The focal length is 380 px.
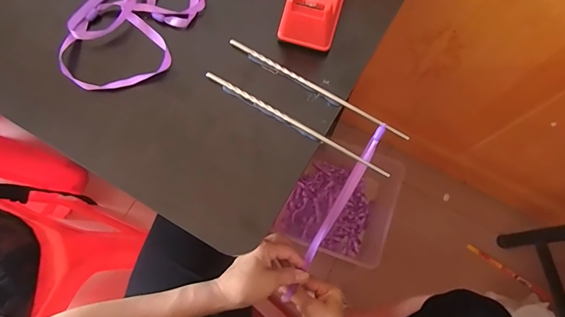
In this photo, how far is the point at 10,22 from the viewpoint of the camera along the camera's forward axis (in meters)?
0.450

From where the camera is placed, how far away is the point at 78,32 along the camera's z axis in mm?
431

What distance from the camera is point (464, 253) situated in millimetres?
1161

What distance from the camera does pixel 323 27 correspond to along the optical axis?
391 millimetres

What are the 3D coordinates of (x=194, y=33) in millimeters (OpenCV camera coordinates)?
(-103, -148, 445)

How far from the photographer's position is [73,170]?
1.163m

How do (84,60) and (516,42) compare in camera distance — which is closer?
(84,60)

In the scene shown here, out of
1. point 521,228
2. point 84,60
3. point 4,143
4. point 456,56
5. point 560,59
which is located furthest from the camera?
point 521,228

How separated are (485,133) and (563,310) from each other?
1.680 ft

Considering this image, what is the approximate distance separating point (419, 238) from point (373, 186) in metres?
0.264

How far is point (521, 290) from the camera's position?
1072 mm

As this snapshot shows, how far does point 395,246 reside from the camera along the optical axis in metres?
1.273

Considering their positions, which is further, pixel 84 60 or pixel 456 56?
pixel 456 56

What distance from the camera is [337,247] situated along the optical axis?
3.644ft

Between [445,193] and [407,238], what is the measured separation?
195 millimetres

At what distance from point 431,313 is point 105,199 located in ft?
3.121

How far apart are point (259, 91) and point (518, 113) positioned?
0.640 m

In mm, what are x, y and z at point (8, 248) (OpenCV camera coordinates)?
(-461, 152, 635)

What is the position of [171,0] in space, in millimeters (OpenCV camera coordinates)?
(-138, -197, 472)

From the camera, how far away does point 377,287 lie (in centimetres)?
128.0

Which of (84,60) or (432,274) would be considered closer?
(84,60)

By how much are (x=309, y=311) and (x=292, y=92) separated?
0.979 feet

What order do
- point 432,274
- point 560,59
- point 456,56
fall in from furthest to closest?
1. point 432,274
2. point 456,56
3. point 560,59
